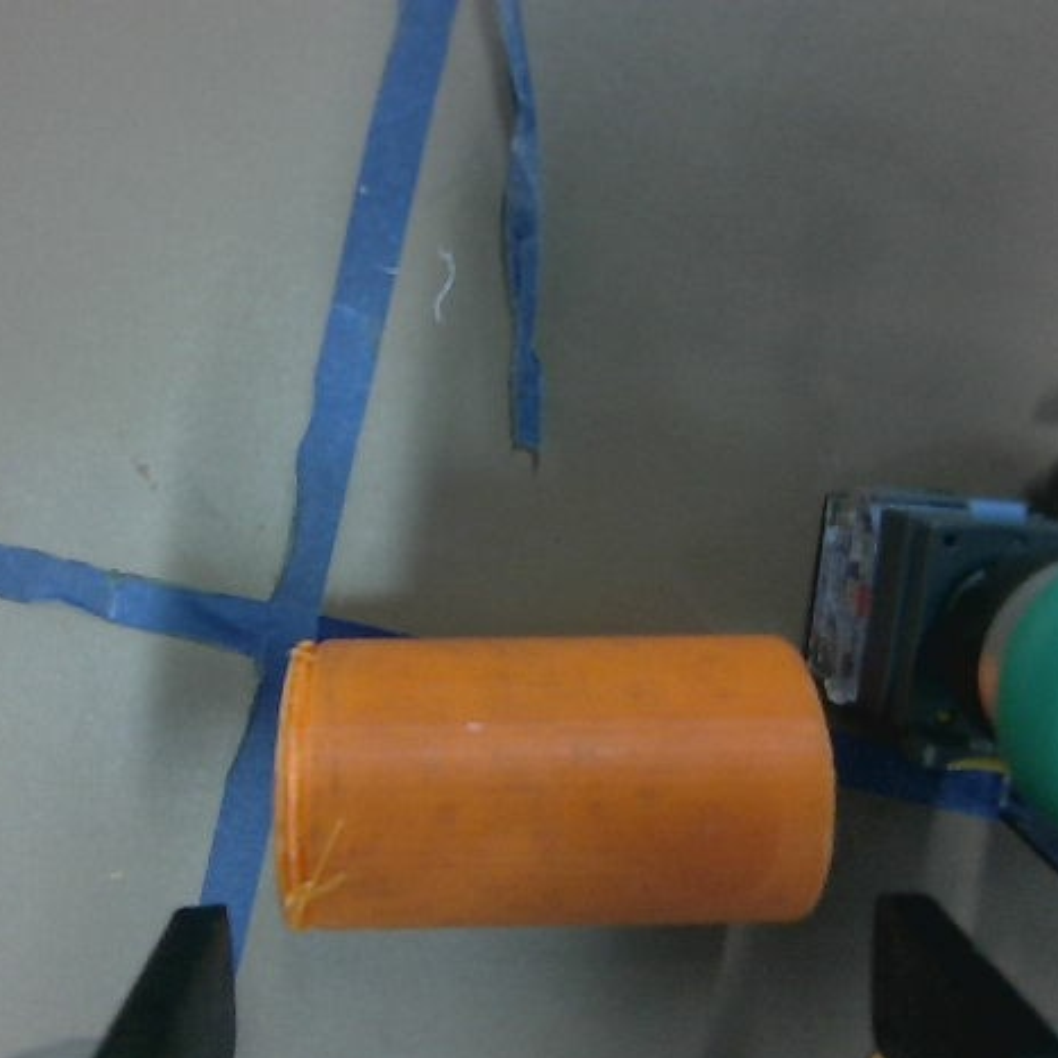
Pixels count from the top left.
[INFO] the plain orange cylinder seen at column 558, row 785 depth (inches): 6.0
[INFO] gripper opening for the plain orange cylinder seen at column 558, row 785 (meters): 0.044
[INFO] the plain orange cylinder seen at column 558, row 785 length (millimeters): 81
